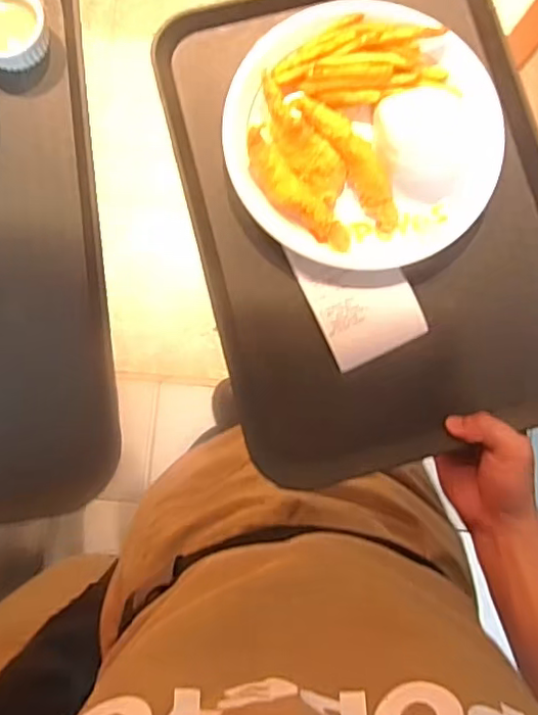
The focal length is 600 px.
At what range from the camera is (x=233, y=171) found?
45.9cm

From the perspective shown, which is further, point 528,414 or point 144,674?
point 528,414

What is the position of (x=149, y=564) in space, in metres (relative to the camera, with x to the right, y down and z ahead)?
(-0.097, 0.160, 0.525)

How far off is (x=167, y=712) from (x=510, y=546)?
28.0 centimetres

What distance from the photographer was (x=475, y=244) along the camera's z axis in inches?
19.29

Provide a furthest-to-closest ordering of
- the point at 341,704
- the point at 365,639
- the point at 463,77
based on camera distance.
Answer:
the point at 463,77, the point at 365,639, the point at 341,704

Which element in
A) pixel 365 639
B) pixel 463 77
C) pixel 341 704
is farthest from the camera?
pixel 463 77

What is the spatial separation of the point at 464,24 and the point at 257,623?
49.2cm

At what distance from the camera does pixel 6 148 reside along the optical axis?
0.421m

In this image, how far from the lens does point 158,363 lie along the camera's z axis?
1.628 m

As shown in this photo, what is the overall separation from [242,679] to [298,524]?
0.532 feet

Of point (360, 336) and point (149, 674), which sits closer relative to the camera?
point (149, 674)

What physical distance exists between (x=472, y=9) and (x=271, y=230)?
0.885 ft

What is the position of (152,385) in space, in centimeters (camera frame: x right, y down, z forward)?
(-27.2, 5.1, 144.1)

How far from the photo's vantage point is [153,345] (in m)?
1.621

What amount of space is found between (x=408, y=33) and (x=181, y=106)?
0.653ft

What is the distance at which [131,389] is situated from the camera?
1.405m

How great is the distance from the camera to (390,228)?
1.566ft

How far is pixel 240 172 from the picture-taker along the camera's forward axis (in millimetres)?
459

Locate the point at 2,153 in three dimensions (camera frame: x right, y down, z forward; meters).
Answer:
(-0.197, -0.152, 0.421)

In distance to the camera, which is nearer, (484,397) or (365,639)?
(365,639)

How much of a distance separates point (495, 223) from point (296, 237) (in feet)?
0.552

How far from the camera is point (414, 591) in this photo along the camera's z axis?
1.336 ft
